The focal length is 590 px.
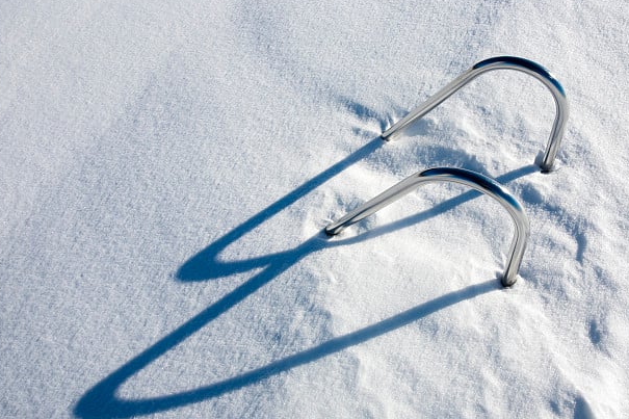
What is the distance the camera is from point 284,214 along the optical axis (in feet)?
6.15

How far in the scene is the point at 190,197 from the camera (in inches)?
76.6

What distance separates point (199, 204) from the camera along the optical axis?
193 centimetres

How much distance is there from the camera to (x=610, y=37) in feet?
7.37

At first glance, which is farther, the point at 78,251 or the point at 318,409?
the point at 78,251

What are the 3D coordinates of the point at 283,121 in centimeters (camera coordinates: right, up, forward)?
(-11, 32, 211)

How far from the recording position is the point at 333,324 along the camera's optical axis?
1609 millimetres

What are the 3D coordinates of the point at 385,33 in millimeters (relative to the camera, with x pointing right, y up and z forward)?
(284, 704, 2340)

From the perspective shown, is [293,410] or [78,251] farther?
[78,251]

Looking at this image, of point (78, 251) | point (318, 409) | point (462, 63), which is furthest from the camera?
point (462, 63)

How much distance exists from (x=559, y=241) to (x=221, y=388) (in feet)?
3.53

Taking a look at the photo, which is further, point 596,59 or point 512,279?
point 596,59

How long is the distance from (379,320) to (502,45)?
1244mm

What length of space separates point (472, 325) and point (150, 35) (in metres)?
1.74

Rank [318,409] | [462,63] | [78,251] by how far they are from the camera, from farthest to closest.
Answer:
[462,63]
[78,251]
[318,409]

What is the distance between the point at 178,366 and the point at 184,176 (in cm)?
67

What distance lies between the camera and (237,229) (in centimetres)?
185

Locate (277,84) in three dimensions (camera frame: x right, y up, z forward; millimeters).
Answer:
(-139, 469, 2219)

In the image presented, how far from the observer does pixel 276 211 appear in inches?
74.1

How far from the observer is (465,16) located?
2.35 metres

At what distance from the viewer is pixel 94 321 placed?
171cm

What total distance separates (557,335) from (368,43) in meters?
1.33

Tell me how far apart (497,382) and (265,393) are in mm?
606
